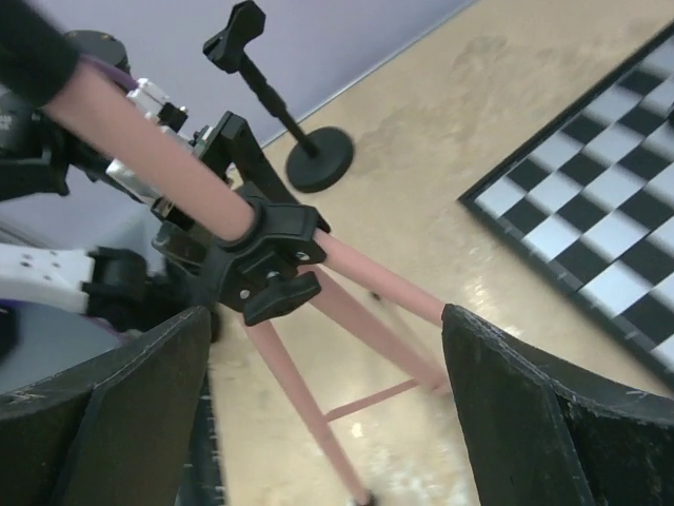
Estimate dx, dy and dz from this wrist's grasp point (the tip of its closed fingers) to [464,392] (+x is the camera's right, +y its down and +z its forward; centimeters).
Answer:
(4.0, 1.0, -2.4)

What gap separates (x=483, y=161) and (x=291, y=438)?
37.8 centimetres

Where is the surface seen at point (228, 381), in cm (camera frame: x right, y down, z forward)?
(-13.6, 15.9, 56.2)

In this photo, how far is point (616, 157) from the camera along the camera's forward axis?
17.26 inches

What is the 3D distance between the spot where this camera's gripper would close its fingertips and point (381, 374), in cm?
34.2

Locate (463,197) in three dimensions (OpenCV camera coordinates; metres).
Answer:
(0.137, -0.060, 0.498)

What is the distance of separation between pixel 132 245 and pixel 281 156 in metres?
0.318

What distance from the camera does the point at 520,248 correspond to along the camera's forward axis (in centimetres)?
44.3

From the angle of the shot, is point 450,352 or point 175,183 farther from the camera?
point 175,183

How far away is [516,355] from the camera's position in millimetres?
97

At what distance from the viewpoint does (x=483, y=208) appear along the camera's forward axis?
483 millimetres

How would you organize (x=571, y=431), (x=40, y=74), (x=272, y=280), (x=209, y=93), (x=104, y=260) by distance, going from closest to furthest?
(x=571, y=431)
(x=40, y=74)
(x=272, y=280)
(x=104, y=260)
(x=209, y=93)

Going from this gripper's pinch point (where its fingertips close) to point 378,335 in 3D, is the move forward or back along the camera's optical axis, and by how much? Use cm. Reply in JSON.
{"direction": "forward", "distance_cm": 15.2}

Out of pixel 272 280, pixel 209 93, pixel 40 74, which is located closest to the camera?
pixel 40 74

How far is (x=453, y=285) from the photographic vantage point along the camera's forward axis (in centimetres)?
48.1

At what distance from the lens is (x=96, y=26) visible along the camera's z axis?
23.64 inches

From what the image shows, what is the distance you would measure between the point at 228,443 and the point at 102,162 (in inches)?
13.22

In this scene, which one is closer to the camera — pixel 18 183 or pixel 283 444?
pixel 18 183

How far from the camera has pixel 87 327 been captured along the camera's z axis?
74.4 centimetres

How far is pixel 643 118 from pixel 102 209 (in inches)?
32.04

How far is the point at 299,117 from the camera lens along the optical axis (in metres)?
0.794

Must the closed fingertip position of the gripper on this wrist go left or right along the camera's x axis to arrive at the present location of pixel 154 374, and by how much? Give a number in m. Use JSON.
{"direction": "left", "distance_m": 0.036}

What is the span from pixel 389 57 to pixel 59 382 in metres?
0.748

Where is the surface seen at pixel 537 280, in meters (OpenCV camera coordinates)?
(0.192, 0.027, 0.440)

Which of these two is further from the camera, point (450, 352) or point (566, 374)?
point (450, 352)

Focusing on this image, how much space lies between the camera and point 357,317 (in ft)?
0.909

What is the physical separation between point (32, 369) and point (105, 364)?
0.846 meters
